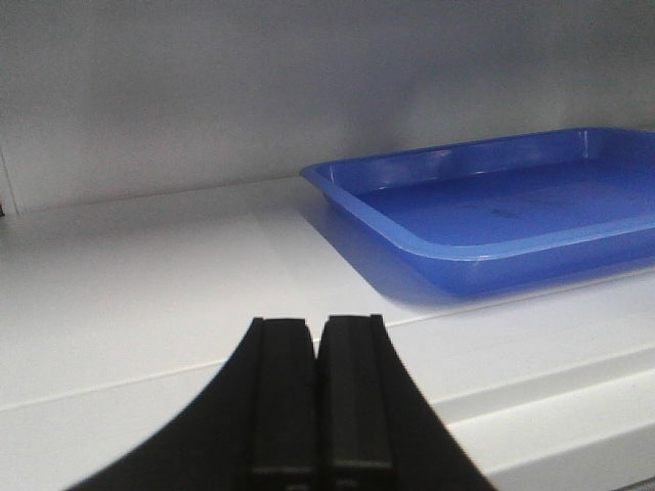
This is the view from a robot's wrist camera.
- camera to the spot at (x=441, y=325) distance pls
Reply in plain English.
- Around 24.3 centimetres.
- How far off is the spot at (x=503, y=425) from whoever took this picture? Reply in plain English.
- Depth: 17.8 centimetres.
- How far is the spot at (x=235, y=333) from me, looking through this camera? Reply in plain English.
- I'd say 25.4 centimetres.
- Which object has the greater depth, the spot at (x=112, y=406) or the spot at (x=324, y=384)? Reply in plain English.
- The spot at (x=112, y=406) is the farther one.
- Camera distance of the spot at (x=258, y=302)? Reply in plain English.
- The camera is 28.5 centimetres from the spot at (x=258, y=302).
